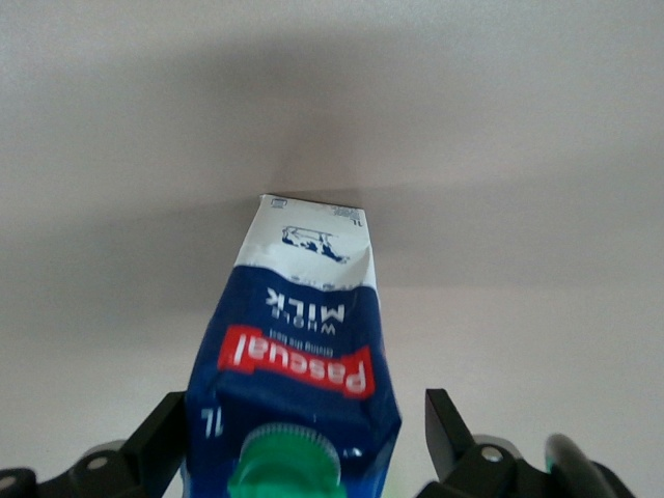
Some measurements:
measured depth of the spot at pixel column 549, row 121: 25 centimeters
the spot at pixel column 132, row 299 → the spot at pixel column 107, row 221 length: 7 centimeters
distance from the spot at pixel column 95, row 110 to the spot at pixel column 282, row 160: 13 centimeters
camera-to-spot at pixel column 132, row 299 distance: 34 centimeters
camera depth of the spot at pixel column 472, row 233: 30 centimeters
dist the spot at pixel column 472, row 233 to the spot at pixel column 113, row 87: 26 centimeters
